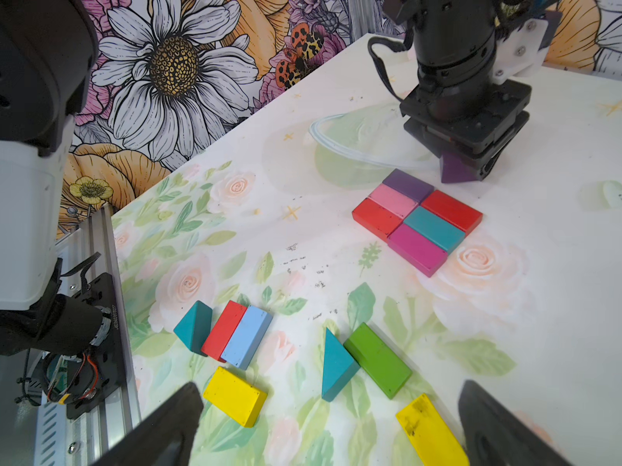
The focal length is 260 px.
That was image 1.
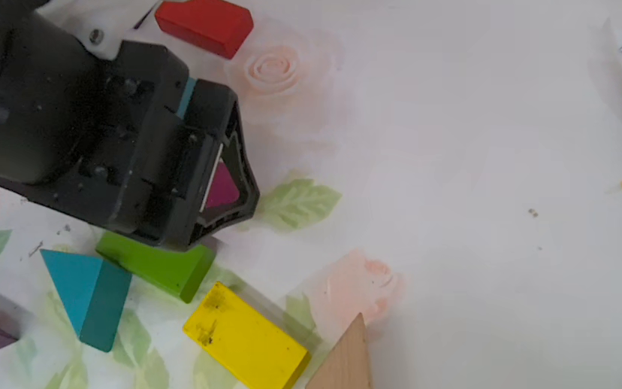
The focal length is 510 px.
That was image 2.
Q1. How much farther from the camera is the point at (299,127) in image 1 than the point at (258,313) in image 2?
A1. 262 mm.

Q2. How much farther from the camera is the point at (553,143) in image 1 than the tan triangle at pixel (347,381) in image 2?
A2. 90 mm.

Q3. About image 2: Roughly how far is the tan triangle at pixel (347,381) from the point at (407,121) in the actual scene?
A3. Around 146 mm.

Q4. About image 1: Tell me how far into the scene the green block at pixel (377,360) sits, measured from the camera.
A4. Around 228 mm.

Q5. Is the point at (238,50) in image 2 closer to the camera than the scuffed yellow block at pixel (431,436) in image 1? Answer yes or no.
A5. No.

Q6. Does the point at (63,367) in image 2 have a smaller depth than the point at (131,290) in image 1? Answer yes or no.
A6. Yes.

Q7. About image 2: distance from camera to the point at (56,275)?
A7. Around 255 mm.

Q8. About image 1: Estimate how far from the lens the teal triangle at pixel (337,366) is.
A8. Around 223 mm.

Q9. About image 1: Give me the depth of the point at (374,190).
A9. Around 340 mm.

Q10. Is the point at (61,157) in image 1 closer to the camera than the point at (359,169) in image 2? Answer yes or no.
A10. Yes.

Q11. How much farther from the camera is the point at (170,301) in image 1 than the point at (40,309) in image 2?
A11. 94 mm.

